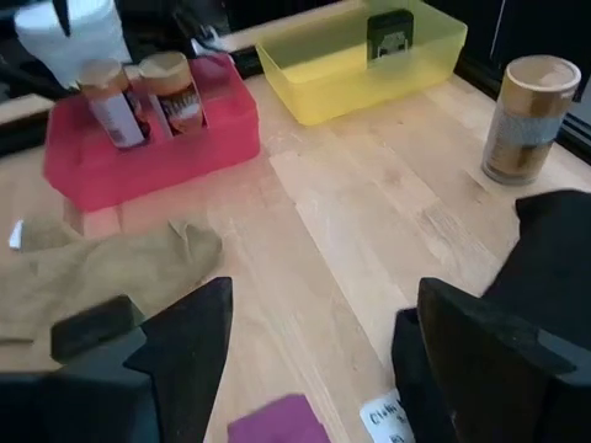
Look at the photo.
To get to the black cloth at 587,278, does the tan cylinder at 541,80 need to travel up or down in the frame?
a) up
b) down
b) down

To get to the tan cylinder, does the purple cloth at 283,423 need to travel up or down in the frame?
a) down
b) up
b) up

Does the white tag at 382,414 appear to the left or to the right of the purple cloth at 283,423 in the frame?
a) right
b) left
a) right

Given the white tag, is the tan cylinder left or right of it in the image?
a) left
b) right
b) right

